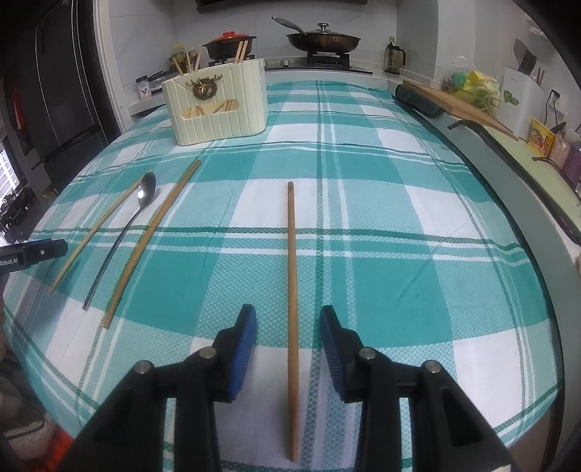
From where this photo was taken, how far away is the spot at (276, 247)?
17.5 cm
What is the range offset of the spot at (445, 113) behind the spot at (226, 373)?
20.9 cm
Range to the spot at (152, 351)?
12.2 cm
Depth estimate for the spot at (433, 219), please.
18.6 cm
